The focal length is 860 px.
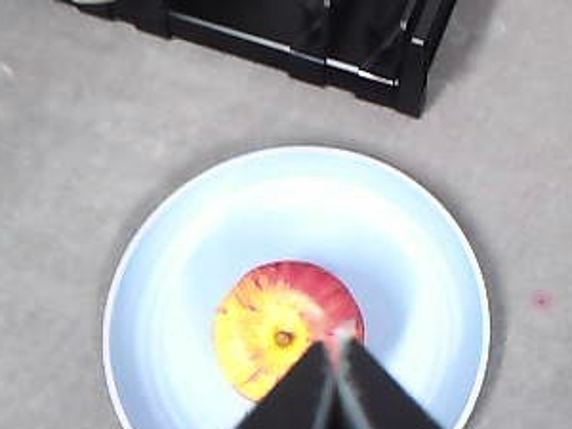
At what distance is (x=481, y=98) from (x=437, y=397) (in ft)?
0.592

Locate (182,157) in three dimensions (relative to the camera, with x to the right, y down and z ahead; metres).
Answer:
(-0.062, -0.034, 0.514)

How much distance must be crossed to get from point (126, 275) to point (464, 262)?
0.591 feet

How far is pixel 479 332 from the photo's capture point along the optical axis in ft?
1.421

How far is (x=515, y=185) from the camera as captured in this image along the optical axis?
1.589ft

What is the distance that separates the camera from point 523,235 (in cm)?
47.4

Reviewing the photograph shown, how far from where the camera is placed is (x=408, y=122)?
506 mm

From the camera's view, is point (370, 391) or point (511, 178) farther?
point (511, 178)

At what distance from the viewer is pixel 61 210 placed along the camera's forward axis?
508mm

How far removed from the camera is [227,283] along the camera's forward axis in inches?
18.90

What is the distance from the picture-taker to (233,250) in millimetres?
486

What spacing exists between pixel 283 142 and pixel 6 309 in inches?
7.13

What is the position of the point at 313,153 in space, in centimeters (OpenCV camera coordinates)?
(1.6, -3.4, 48.1)

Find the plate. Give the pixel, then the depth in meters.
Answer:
[420, 294], 0.466 meters

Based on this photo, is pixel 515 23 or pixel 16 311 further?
pixel 515 23

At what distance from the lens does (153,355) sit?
46.5 centimetres

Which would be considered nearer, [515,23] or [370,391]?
[370,391]

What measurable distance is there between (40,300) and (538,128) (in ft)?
0.984

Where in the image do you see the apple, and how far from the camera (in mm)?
[288, 323], 404 mm
